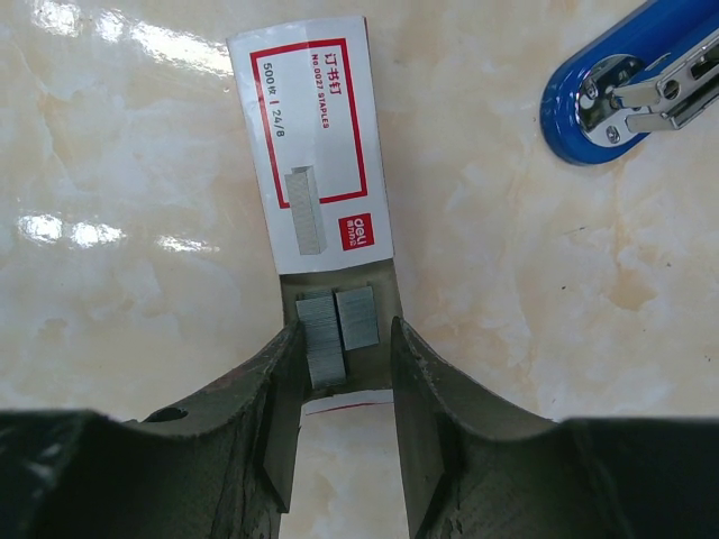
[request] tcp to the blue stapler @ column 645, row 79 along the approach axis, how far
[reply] 4.5 centimetres
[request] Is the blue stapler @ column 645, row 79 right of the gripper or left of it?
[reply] right
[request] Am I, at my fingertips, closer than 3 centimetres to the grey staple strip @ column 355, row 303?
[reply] yes
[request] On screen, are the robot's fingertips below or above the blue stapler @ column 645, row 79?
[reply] below
